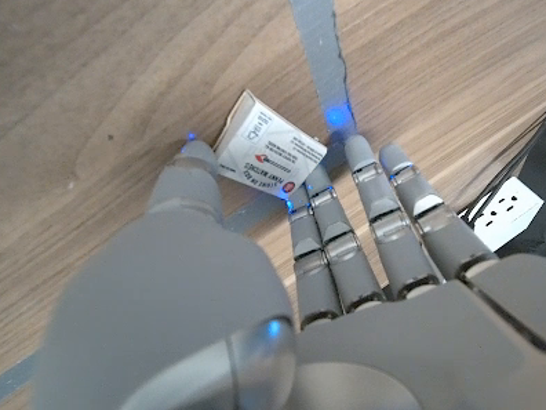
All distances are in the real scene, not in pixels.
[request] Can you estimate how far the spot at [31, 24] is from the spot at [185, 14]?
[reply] 35 mm
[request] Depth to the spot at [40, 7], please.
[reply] 84 mm
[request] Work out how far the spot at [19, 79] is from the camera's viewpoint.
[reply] 91 mm
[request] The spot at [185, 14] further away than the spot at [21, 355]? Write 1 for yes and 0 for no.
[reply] 0
